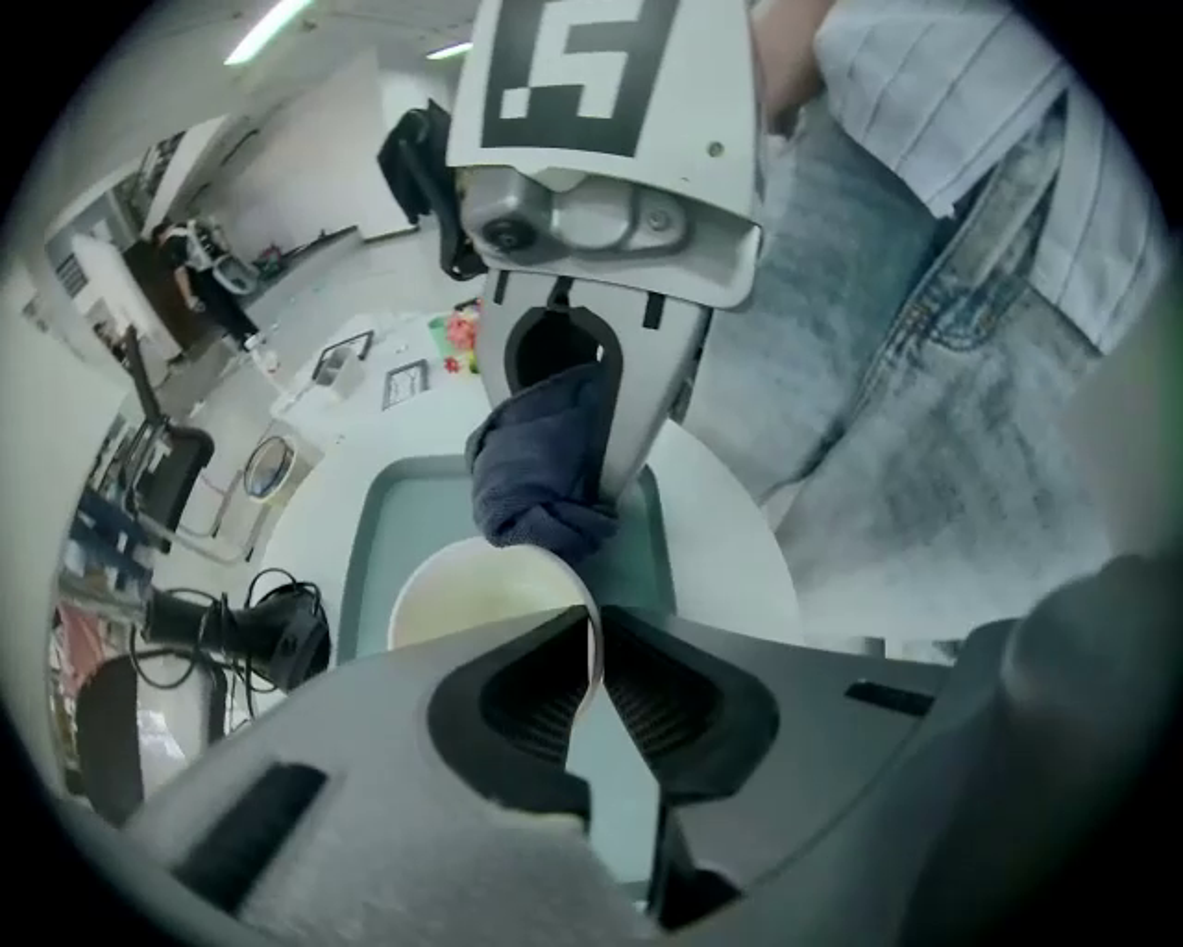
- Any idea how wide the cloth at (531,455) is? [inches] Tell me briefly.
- The cloth at (531,455) has a width of 2.2 in.
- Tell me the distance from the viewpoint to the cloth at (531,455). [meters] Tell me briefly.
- In this image, the depth of the cloth at (531,455) is roughly 0.113 m.
